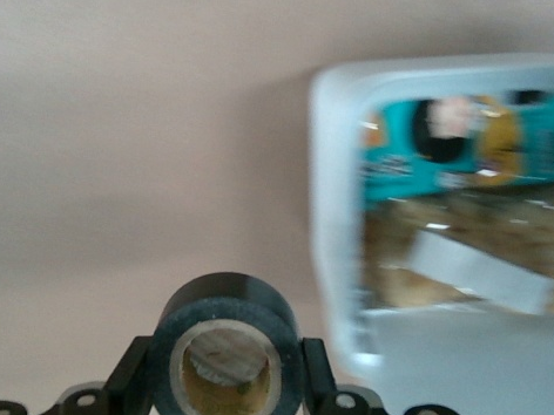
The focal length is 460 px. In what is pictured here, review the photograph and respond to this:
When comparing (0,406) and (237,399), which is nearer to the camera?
(0,406)

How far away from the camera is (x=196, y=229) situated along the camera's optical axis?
32.1 centimetres

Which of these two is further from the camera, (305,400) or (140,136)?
(140,136)

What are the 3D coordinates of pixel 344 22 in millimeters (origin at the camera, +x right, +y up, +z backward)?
(40, 111, -275)

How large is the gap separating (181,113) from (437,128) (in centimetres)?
16.4

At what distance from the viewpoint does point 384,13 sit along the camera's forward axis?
0.274m

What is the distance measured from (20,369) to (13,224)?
13.3 centimetres

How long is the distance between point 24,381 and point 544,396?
371 millimetres

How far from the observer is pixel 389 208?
8.11 inches

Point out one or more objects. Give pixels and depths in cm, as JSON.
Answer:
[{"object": "black round tape roll", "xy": [230, 375], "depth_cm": 15.7}]

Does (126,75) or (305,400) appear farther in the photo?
(126,75)

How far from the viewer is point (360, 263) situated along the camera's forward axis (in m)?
0.218

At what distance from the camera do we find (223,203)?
315 mm

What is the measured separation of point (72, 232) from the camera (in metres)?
0.318

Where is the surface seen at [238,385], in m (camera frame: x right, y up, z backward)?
(-0.013, -0.062, -0.158)

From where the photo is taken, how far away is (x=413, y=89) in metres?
0.170

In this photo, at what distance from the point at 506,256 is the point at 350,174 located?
0.091 meters

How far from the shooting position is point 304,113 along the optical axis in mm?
294
